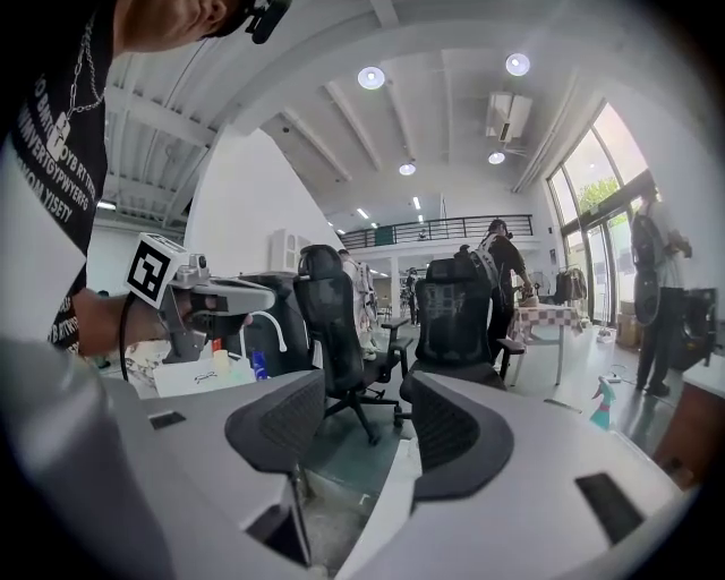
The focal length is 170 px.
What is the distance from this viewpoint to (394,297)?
20.579 ft

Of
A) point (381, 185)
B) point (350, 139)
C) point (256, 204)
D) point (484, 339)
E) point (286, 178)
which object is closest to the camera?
point (484, 339)

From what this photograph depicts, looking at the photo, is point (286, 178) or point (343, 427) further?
point (286, 178)

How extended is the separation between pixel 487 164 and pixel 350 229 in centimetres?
621.2

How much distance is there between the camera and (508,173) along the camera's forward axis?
457.5cm

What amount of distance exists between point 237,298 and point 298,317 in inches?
42.54

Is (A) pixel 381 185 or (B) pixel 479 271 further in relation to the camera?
(A) pixel 381 185

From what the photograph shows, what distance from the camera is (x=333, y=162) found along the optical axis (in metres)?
5.694

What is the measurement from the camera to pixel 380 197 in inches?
258.78

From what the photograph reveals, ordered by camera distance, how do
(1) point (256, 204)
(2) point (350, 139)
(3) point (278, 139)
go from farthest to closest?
(2) point (350, 139) → (3) point (278, 139) → (1) point (256, 204)

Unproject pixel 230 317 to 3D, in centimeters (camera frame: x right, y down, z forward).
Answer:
(-19.9, 4.3, 21.5)

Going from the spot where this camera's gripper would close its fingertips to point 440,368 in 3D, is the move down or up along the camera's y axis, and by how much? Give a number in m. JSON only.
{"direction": "down", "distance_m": 0.430}

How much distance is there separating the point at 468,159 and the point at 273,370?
796.8 centimetres

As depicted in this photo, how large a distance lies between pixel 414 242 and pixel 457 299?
5521mm

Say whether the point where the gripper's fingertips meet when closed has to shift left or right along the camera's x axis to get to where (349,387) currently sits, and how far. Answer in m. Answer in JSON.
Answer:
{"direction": "left", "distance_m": 0.074}

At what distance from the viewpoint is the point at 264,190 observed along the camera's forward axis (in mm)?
2263

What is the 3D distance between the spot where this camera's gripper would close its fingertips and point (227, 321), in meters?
0.224

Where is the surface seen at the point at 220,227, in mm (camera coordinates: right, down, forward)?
(-1774, -759, 1676)

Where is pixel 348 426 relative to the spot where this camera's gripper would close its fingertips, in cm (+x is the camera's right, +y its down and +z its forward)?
(-10.5, 90.8, 89.5)

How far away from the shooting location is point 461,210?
5464mm

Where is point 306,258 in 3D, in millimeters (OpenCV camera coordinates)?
(-310, -160, 882)

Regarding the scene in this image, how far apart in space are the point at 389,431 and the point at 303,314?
97.3cm

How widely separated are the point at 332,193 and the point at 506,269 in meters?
7.577

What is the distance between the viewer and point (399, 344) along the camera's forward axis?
0.869 meters

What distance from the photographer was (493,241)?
139.5 centimetres

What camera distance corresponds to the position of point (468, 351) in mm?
989

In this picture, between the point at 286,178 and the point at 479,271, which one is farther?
the point at 286,178
